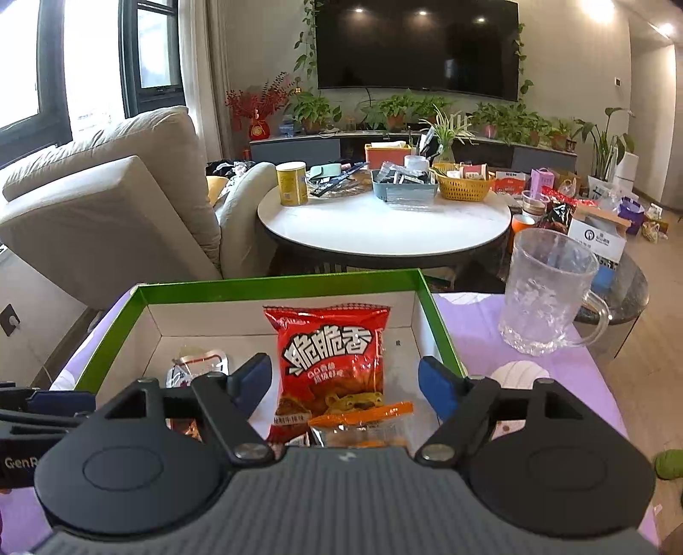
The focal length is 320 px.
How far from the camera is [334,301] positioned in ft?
0.920

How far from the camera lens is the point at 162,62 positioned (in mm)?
1461

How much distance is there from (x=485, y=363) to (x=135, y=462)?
0.274 m

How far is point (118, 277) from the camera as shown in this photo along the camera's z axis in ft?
1.953

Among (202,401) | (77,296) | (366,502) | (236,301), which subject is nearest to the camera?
(366,502)

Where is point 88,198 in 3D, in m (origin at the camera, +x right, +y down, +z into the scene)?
(-0.416, -0.139, 0.373)

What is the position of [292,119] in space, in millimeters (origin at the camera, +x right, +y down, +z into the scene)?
(-390, -1204, 2069)

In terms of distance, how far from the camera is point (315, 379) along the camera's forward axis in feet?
0.668

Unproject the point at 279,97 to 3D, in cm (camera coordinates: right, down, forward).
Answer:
(-47.8, -135.4, 198.2)

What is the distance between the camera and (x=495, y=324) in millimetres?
299

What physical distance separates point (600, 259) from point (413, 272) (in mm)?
535

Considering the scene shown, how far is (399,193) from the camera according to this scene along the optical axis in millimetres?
798

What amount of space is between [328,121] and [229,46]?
103.4cm

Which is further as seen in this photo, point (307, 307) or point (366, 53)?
point (366, 53)

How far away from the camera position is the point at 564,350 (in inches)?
10.19

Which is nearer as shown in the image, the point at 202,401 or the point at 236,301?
the point at 202,401

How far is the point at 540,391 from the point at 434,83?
2.487 metres

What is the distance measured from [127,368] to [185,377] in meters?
0.068

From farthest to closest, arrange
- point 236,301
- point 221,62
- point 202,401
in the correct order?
point 221,62 → point 236,301 → point 202,401

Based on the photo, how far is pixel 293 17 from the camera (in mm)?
1673

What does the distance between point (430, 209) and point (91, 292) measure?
3.145ft

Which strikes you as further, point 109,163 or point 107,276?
point 107,276

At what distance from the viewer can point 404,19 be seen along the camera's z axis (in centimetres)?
165.5
